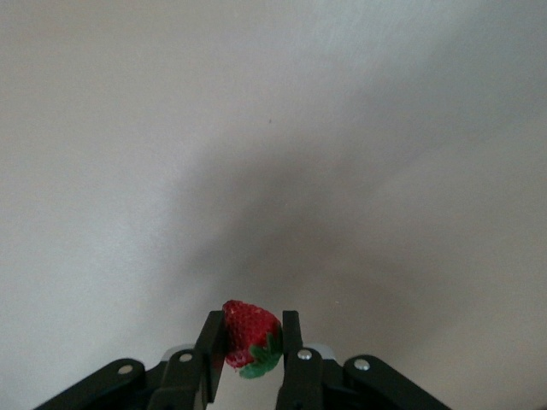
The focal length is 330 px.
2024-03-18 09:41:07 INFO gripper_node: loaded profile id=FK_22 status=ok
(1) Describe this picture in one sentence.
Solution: A black two-fingered gripper holds a red strawberry with green leaves in front of a plain, pale surface with soft shadows.
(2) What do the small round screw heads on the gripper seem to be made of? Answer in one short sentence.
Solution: They seem to be made of silvery metal.
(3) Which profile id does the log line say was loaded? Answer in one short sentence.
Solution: The loaded profile id is FK_22.
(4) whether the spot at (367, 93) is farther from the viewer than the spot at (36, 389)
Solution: No
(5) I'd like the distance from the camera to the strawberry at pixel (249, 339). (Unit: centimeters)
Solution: 14.9
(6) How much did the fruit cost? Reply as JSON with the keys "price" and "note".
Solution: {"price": null, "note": "The price can't be told from the photo."}
